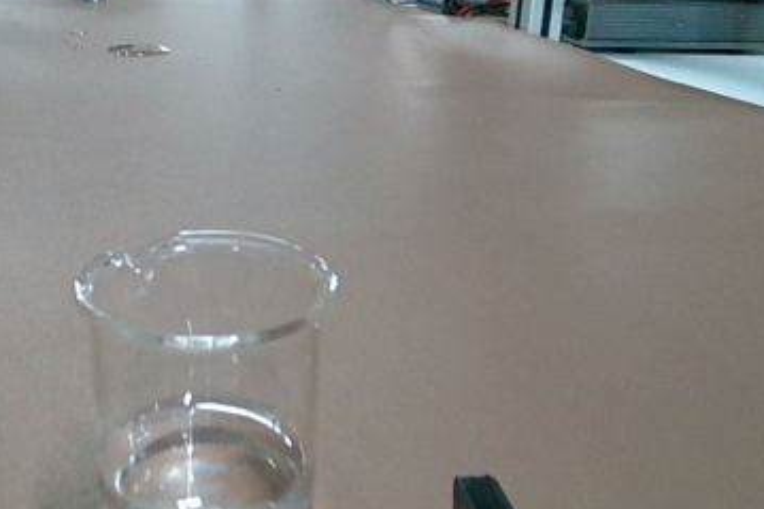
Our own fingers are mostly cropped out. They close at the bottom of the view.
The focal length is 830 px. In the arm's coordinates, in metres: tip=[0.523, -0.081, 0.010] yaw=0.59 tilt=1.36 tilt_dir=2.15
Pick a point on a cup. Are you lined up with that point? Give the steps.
Cup: at (205, 318)
Where the gripper would land, going straight down: (214, 488)
Error right in the picture ≈ -0.003 m
Error up in the picture ≈ 0.022 m
Picture right, in the arm's axes = (cos(yaw), sin(yaw)) = (cos(0.59), sin(0.59)) = (0.831, 0.556)
Picture up, in the arm's axes = (-sin(yaw), cos(yaw)) = (-0.556, 0.831)
Move = error right × picture right + error up × picture up = -0.003 × (0.831, 0.556) + 0.022 × (-0.556, 0.831) = (-0.015, 0.017) m
New position = tip + move = (0.523, -0.081) + (-0.015, 0.017) = (0.508, -0.064) m
Distance to move = √((-0.015)² + 0.017²) = 0.023 m
Lined up (within 0.02 m)? 0.023 ≥ 0.02, so no
